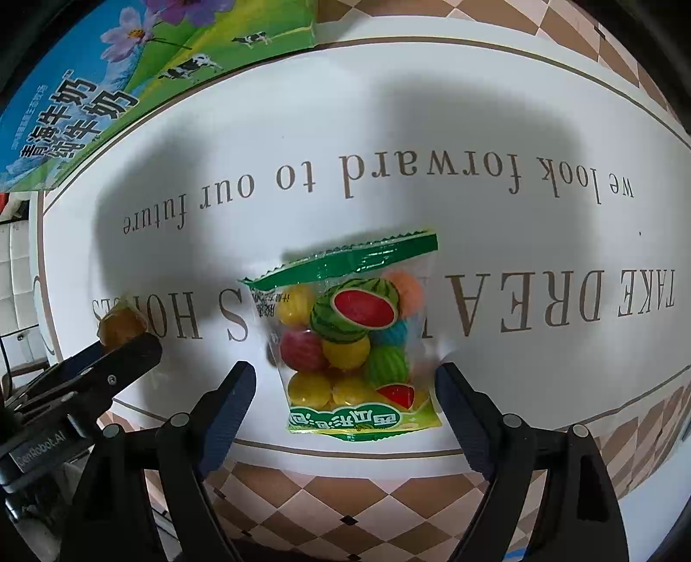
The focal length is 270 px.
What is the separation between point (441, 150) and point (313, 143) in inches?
2.16

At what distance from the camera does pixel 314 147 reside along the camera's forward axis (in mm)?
105

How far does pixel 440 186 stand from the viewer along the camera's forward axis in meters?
0.10

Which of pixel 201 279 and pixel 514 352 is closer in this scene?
pixel 514 352

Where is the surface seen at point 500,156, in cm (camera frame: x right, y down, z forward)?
(6.7, -5.8, 8.9)

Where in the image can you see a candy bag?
[353,342]

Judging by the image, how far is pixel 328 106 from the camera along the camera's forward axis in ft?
0.33

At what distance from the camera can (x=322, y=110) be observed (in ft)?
0.33

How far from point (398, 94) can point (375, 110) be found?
0.01 metres

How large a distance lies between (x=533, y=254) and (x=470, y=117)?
2.59 inches

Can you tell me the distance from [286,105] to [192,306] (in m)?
0.12

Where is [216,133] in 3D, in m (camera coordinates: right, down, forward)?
(-0.067, -0.083, 0.112)

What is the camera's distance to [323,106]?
0.10m

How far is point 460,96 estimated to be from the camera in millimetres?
86

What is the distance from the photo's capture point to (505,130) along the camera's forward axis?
86 millimetres

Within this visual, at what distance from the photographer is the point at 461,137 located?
0.299 feet

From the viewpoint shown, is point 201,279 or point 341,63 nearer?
point 341,63
